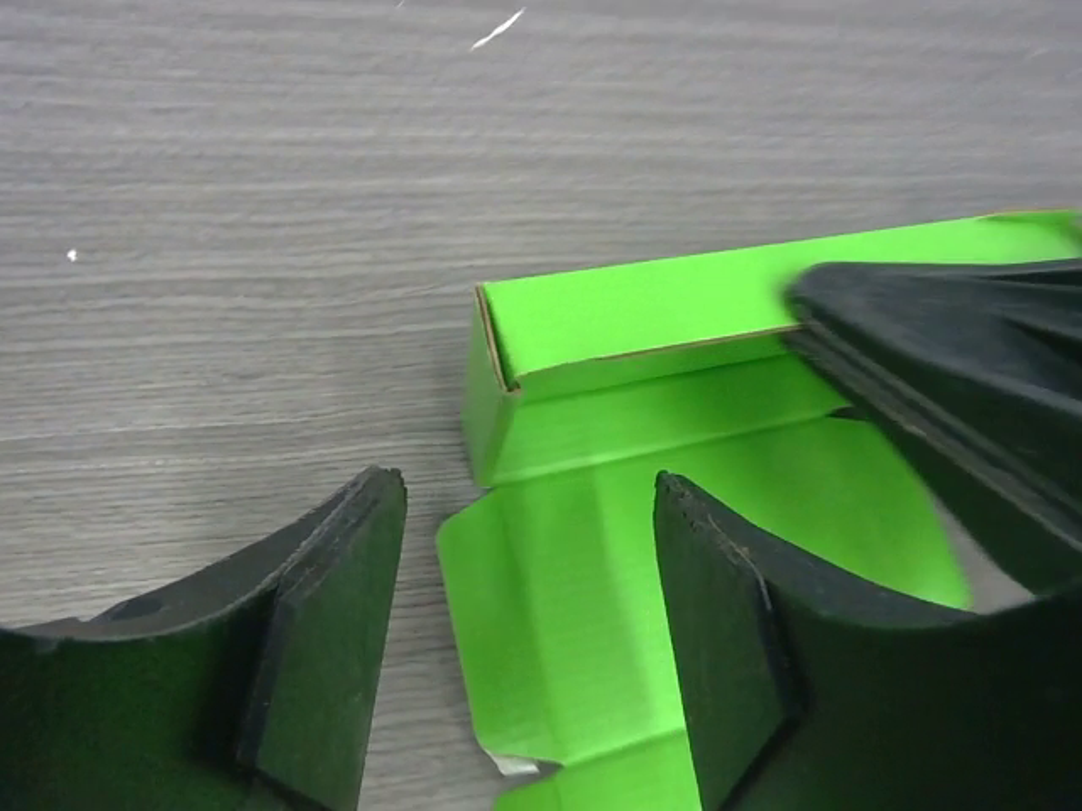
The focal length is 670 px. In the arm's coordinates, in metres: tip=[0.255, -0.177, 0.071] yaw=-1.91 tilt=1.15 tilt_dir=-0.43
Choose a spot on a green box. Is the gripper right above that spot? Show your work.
Green box: pixel (595, 345)
Spot straight below the gripper: (495, 514)
Gap right in the picture ≈ 0.007 m
Gap up in the picture ≈ 0.024 m
Picture right, in the arm's axes = (cos(yaw), sin(yaw)) = (cos(-1.91), sin(-1.91)) = (-0.333, -0.943)
Picture up, in the arm's axes = (-sin(yaw), cos(yaw)) = (0.943, -0.333)
Move = gap right * picture right + gap up * picture up = 0.007 * (-0.333, -0.943) + 0.024 * (0.943, -0.333) = (0.020, -0.015) m
Target = tip + move = (0.255, -0.177) + (0.020, -0.015) = (0.275, -0.192) m
Length of the move = sqrt(0.020^2 + (-0.015)^2) = 0.025 m
Lined up (within 0.02 m)? 0.025 >= 0.02, so no
